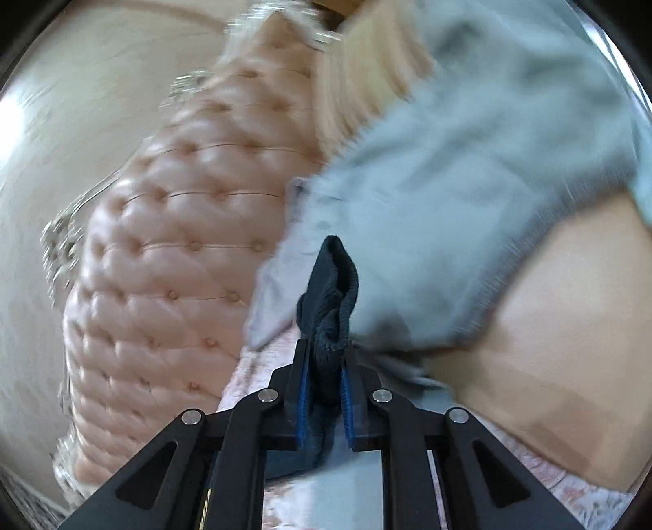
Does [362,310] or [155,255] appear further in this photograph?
[155,255]

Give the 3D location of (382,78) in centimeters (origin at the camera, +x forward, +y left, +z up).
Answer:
(22.7, -7.4, 24.7)

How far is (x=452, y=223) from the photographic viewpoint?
0.13 metres

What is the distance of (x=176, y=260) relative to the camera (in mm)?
514

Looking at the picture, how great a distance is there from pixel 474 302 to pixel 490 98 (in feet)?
0.41

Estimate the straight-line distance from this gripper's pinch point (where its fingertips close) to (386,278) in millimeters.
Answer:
86

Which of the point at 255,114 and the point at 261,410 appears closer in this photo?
the point at 261,410

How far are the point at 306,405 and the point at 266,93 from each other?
0.68 metres

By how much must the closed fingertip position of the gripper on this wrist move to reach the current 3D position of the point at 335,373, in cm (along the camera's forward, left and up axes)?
(-2.4, -0.5, -0.4)

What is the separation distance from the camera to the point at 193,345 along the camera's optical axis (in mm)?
555

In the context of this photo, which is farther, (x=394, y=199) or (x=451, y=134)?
(x=394, y=199)

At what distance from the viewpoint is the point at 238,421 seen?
0.06m

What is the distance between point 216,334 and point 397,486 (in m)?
0.60

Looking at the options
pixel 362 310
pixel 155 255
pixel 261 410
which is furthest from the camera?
pixel 155 255

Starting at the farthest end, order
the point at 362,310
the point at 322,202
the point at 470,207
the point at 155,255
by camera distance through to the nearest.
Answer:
the point at 155,255 → the point at 322,202 → the point at 362,310 → the point at 470,207

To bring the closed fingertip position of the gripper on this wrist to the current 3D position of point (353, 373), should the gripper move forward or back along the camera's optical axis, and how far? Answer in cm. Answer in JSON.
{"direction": "back", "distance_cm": 3.9}

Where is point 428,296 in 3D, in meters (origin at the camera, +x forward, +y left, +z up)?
(0.141, -0.064, -0.009)

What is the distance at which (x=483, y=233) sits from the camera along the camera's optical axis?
110mm

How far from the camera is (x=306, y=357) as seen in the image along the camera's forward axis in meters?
0.10

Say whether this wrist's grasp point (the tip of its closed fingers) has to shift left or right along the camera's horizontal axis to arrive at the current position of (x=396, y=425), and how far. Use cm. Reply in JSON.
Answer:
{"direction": "right", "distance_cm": 2.0}

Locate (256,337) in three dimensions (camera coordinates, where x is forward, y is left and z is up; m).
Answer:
(0.401, 0.110, -0.095)

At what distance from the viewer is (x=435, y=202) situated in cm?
15.6

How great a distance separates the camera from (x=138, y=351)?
510mm

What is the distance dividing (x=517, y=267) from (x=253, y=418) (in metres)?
0.14

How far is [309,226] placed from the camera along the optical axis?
1.206 ft

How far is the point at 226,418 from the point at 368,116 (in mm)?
361

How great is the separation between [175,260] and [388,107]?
20.70 inches
